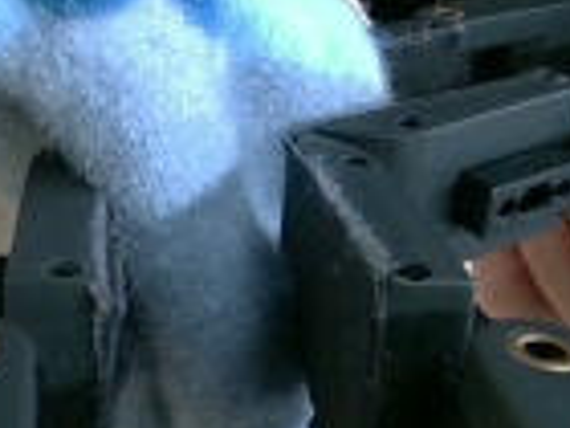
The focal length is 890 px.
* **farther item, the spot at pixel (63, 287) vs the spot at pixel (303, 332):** spot at pixel (303, 332)
